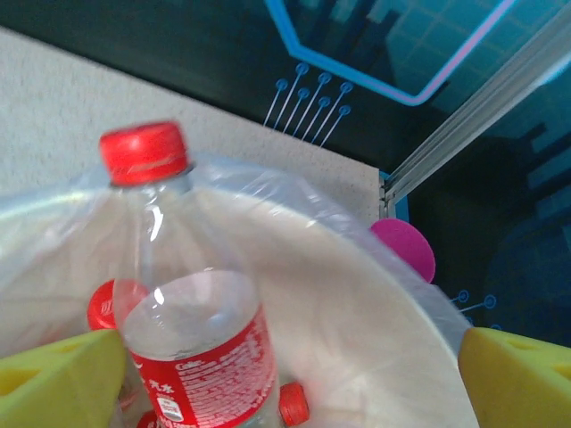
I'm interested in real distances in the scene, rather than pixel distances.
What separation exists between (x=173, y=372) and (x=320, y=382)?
15.0 centimetres

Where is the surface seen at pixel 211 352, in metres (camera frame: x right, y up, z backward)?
(-0.030, -0.053, -0.136)

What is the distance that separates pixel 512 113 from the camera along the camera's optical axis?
1.536 feet

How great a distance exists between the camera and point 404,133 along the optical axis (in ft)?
1.93

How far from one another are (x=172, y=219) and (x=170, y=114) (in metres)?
0.46

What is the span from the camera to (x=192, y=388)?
13.9 cm

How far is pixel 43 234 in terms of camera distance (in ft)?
0.45

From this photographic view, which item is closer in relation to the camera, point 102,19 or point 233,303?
point 233,303

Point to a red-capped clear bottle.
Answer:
(192,348)

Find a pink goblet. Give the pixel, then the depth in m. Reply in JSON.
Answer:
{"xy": [406, 250], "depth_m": 0.381}

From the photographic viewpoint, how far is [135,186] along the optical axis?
0.416 feet

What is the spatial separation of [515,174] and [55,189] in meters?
0.49

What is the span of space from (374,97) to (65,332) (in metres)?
0.50

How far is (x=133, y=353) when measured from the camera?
137 mm

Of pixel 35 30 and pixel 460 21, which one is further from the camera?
pixel 35 30

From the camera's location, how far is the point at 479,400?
0.09 metres

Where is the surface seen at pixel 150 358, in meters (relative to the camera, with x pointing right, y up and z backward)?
(-0.053, -0.054, -0.134)

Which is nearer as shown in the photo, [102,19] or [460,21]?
[460,21]

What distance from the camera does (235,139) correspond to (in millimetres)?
569
